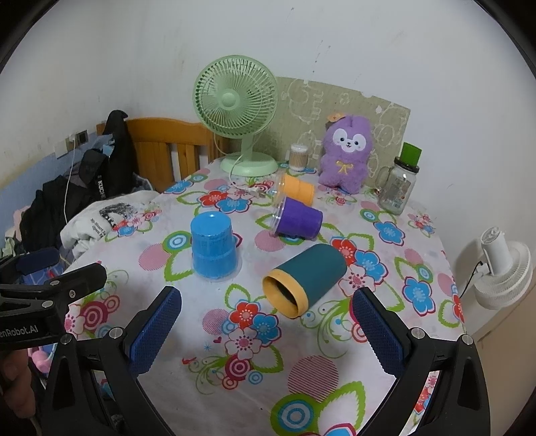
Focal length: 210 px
Question: Where, right or left, would the green lid be in a left-right mirrored copy of the picture?
Answer: left

Question: After swapping the purple plush toy with the green desk fan, is the purple plush toy on the right or left side of the green desk fan, as seen by the camera?
Answer: left

Question: Compared with the blue cup near (x=212, y=242), is the purple plush toy the object that calls for a wider grip from the robot hand?
Answer: yes

Question: In a mirrored copy of this image, which would be further right, the purple cup near (x=298, y=220) or the green lid?
Answer: the purple cup

Question: If I want to set a napkin beside the purple plush toy on the side facing the blue cup near (x=212, y=242), which side of the purple plush toy is that in the image, right or left?
Answer: left

Question: Does a band rising from the image's bottom edge touch the green desk fan before it touches the purple cup near (x=298, y=220)?
Answer: no

